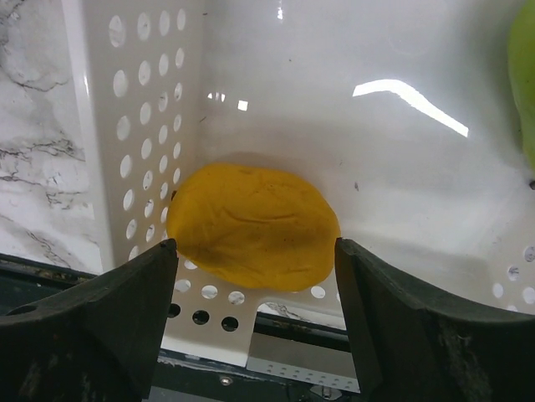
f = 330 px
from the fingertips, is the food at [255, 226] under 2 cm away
Yes.
